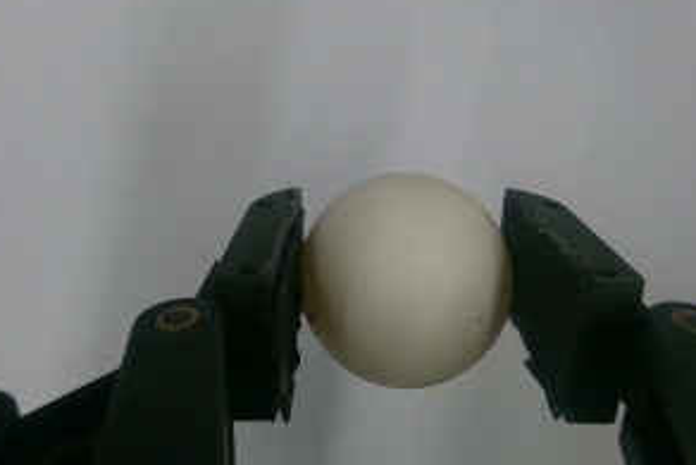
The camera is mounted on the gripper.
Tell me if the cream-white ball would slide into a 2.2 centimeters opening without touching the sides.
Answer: Nope.
